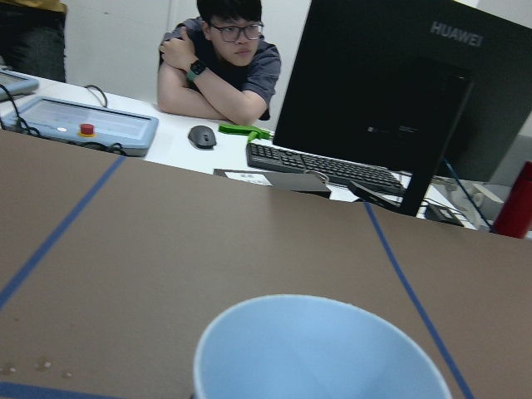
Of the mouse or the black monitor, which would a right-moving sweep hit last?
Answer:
The black monitor
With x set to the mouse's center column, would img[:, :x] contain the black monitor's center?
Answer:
No
